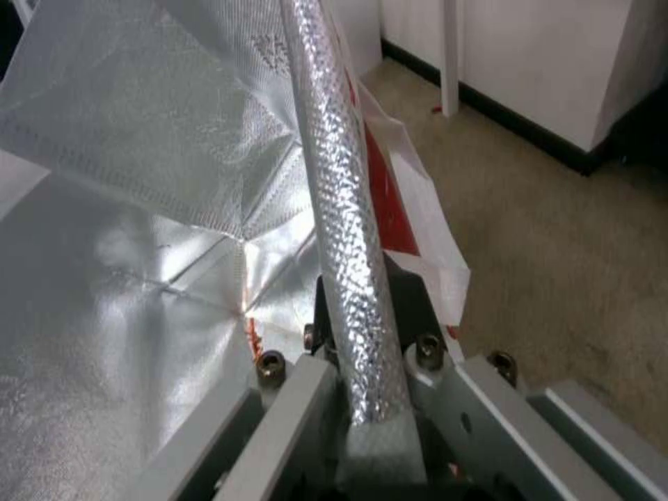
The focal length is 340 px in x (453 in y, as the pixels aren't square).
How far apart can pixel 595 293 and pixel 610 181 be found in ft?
0.93

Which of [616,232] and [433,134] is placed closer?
[616,232]

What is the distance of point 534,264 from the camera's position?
0.78m

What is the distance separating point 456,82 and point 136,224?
108.9cm

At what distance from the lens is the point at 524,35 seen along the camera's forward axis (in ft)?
2.85

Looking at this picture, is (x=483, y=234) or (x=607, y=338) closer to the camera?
(x=607, y=338)

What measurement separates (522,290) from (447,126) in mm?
528

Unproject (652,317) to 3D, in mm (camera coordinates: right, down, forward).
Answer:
(621, 94, 655)

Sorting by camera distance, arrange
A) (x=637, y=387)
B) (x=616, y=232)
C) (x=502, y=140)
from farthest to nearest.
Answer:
(x=502, y=140) → (x=616, y=232) → (x=637, y=387)

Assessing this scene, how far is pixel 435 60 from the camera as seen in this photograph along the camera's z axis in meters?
1.22

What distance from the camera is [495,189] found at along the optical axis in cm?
92.4

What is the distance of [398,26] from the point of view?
4.350ft

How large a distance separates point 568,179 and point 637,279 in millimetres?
258

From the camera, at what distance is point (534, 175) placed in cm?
91.3

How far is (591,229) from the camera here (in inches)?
30.96

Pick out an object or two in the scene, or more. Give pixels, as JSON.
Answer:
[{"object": "red side panel", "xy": [390, 209]}]

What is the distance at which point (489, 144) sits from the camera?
3.347 ft

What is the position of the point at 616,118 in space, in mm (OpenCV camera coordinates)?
(702, -253, 831)
